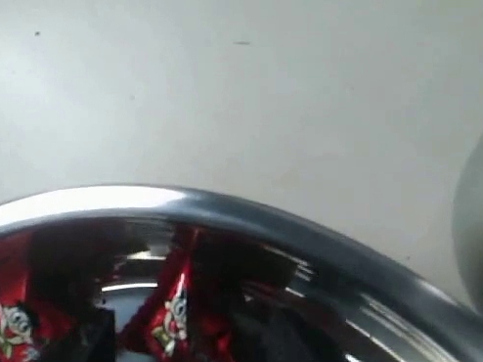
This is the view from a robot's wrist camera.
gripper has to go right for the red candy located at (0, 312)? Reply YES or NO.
NO
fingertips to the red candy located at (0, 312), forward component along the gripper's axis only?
22 mm
